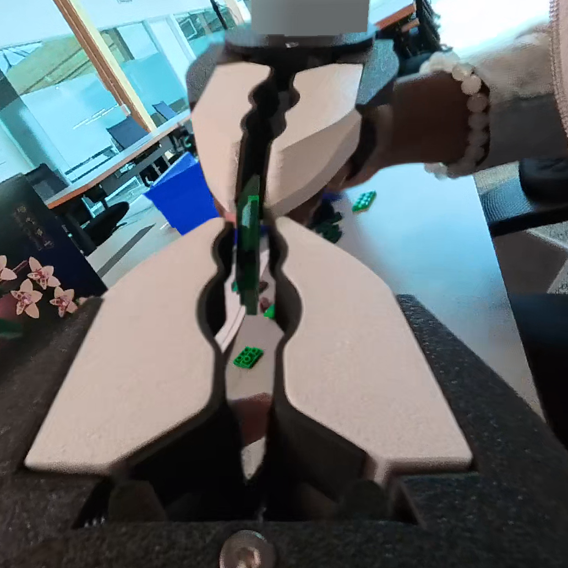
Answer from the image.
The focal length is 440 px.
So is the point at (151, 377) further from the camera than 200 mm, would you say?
no

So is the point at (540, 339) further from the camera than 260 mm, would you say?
yes

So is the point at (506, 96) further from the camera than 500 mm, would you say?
no

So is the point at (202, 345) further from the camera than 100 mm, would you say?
no

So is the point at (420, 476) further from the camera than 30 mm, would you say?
yes

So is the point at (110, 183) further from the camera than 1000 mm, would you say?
yes

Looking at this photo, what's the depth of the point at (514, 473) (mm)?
Close to 67 mm.

